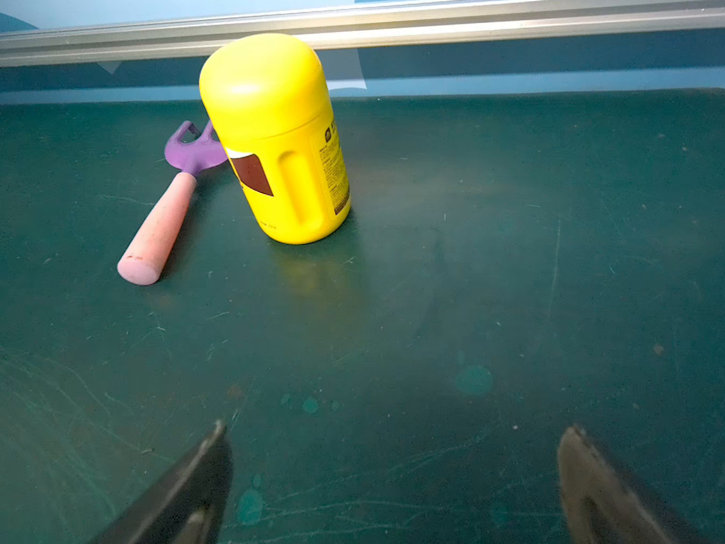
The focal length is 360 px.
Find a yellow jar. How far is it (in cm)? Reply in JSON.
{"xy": [263, 81], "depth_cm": 19.8}
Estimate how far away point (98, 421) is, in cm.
20.0
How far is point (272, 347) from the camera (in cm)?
22.0
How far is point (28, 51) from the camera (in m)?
0.454
